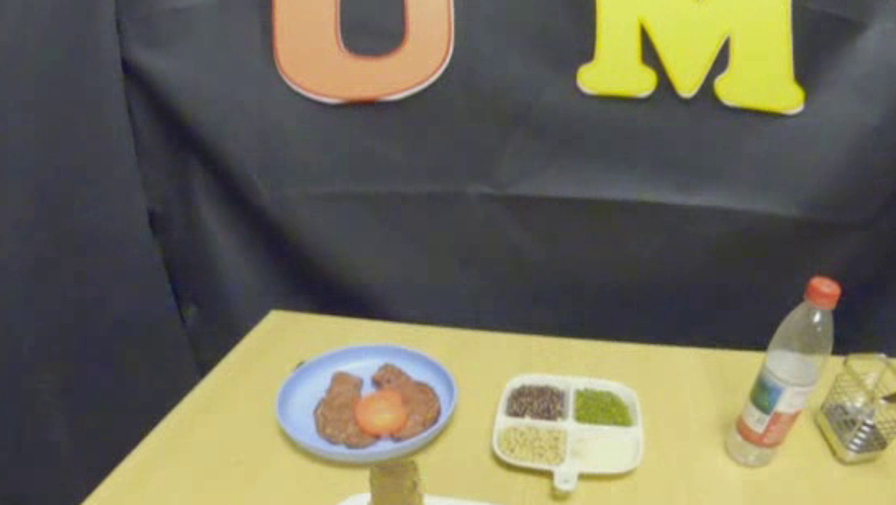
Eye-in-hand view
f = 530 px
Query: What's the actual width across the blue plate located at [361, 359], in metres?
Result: I'd put it at 0.201 metres.
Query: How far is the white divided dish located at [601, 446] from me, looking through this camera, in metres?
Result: It's about 0.497 metres away.
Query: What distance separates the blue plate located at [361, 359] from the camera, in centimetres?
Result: The depth is 66.4 centimetres.
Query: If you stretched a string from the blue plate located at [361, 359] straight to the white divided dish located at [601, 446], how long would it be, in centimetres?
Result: Around 31.9 centimetres.
